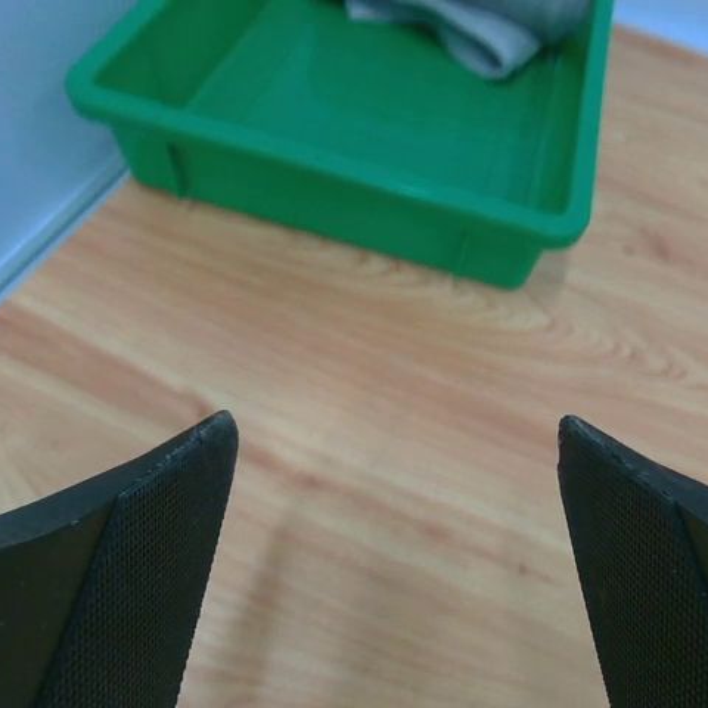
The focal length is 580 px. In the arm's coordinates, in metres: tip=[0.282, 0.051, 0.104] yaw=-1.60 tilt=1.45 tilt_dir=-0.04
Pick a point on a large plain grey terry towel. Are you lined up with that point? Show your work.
Large plain grey terry towel: at (493, 36)
Spot straight below the gripper: (370, 542)
Offset right in the picture ≈ 0.068 m
Offset up in the picture ≈ 0.323 m
Picture right, in the arm's axes = (cos(yaw), sin(yaw)) = (cos(-1.60), sin(-1.60)) = (-0.029, -1.000)
Picture up, in the arm's axes = (-sin(yaw), cos(yaw)) = (1.000, -0.029)
Move = offset right × picture right + offset up × picture up = 0.068 × (-0.029, -1.000) + 0.323 × (1.000, -0.029) = (0.321, -0.077) m
New position = tip + move = (0.282, 0.051) + (0.321, -0.077) = (0.603, -0.026) m
Length of the move = √(0.321² + (-0.077)²) = 0.330 m
Lined up (within 0.02 m)? 0.330 ≥ 0.02, so no
